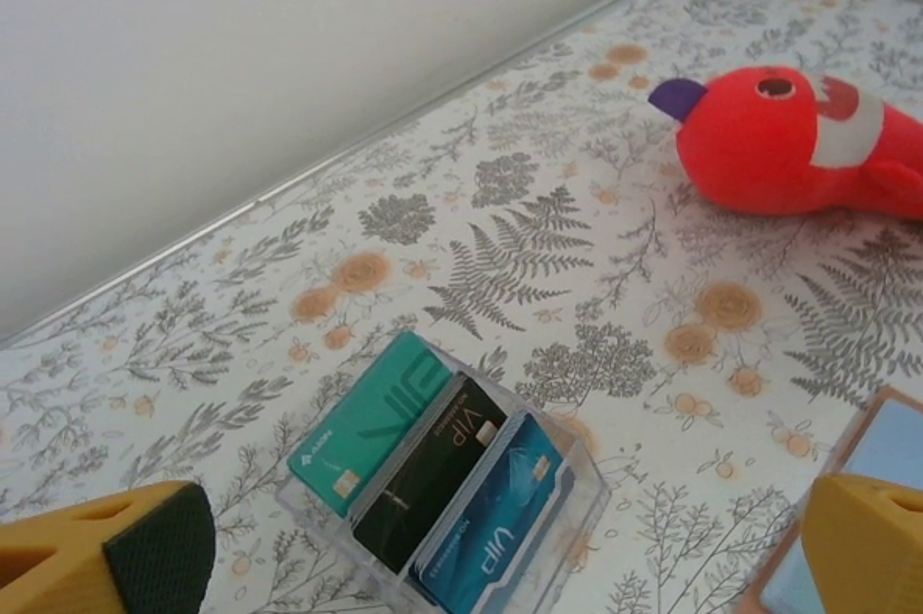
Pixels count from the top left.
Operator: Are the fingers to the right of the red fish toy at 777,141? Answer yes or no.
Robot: no
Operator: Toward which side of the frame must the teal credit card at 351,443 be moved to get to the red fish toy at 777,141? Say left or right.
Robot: right
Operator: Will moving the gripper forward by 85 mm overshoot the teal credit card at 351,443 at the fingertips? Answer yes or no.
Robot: no
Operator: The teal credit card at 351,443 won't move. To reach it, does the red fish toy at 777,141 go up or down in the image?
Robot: down
